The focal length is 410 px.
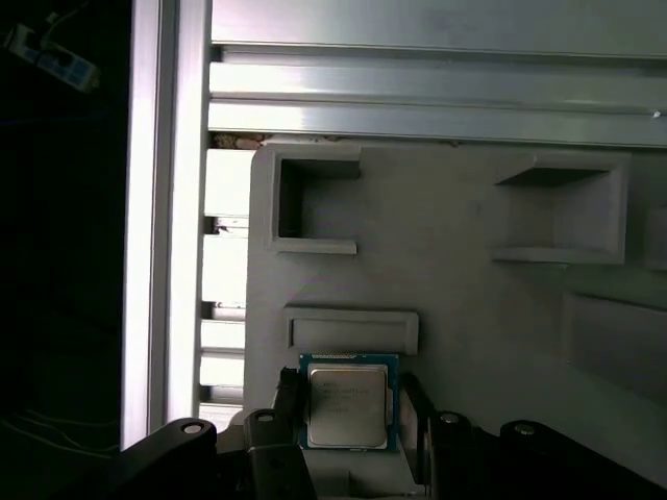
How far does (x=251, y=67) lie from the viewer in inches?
7.50

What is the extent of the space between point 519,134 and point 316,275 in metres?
0.113

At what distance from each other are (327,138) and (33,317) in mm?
1176

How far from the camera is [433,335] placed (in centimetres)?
18.4

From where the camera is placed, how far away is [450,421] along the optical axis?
0.107m

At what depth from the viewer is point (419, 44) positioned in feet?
0.615

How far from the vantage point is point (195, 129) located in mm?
192

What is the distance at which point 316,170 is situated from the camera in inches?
6.55

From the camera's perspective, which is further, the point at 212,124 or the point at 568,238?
the point at 212,124

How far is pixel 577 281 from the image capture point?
0.594 feet

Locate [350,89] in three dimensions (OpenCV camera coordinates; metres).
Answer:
(0.009, -0.078, 0.190)

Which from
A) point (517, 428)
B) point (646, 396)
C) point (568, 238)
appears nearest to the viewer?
point (517, 428)

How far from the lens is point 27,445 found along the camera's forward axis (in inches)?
42.49

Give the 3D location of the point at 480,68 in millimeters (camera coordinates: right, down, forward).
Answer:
(68, -87, 188)

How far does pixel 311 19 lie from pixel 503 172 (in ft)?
0.365

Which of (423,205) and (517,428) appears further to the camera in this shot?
(423,205)

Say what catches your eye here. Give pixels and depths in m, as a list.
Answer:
- small flat square cpu [348, 403]: 0.155 m
- pale grey moulded plastic tray [469, 301]: 0.183 m
- low raised rib [352, 331]: 0.176 m

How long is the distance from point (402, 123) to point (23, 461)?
53.98 inches
